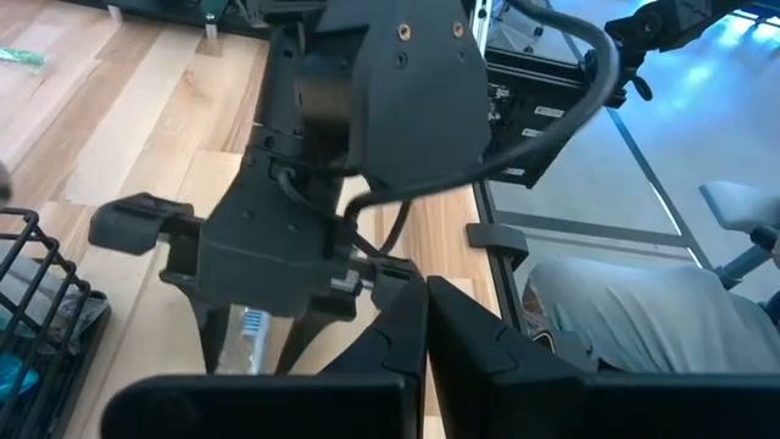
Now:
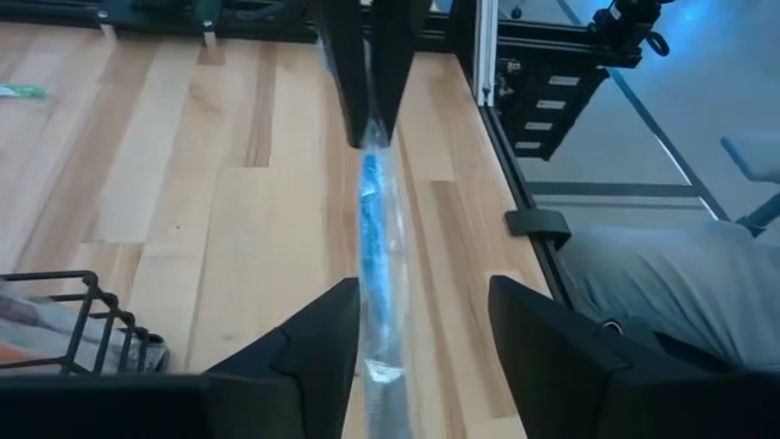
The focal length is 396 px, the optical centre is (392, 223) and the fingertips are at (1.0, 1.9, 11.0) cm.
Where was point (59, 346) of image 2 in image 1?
out of view
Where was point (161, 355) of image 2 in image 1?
[101, 311]
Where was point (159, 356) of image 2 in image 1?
[98, 311]
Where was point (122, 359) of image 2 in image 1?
[54, 303]
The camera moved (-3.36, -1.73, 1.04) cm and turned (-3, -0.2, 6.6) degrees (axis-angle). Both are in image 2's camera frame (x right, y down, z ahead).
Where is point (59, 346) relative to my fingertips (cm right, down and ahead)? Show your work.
In image 1: out of view, so can't triangulate
Estimated depth ≈ 16.8 cm
Right of the camera ≈ -14.4 cm
Down from the camera ≈ 5.3 cm
From the fingertips = (right, down, depth) − fingertips = (-14.4, 5.3, 16.8) − (1.0, 1.9, 11.0) = (-15.4, 3.4, 5.8) cm
Between the fingers? no
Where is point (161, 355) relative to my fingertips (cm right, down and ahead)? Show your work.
In image 1: (101, 311)
Lens distortion: small
Corrected for the turn = (101, 311) rotated by (3, 0.2, -6.6) degrees = (117, 321)
Shift in x = 117 − 161 = -44 px
Pixels from centre = 117 − 392 = -275 px
Depth = (focal length × move right − pixels from centre × move ahead) ÷ shift = (396 × (-3.36) − (-275) × 1.04) ÷ (-44) = (-1330.56 − (-286)) ÷ (-44) = -1044.56 ÷ (-44) = 23.7 cm
Right of the camera ≈ -14.0 cm
Down from the camera ≈ 8.0 cm
From the fingertips = (right, down, depth) − fingertips = (-14.0, 8.0, 23.7) − (1.0, 1.9, 11.0) = (-15.0, 6.1, 12.7) cm
Between the fingers? no
